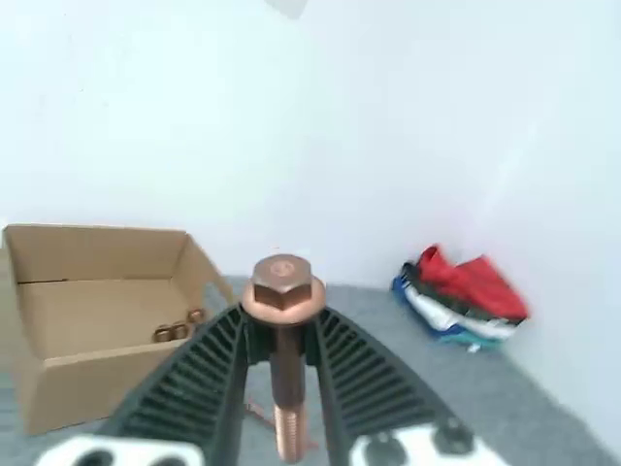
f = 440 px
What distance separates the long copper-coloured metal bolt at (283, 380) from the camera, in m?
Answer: 0.128m
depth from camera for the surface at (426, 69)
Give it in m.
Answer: 0.624m
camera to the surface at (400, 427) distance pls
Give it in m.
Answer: 0.079m
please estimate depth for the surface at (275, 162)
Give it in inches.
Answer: 22.7in
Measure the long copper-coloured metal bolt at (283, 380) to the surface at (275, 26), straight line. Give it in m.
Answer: 0.458m
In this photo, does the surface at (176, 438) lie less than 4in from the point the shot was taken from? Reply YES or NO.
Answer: YES
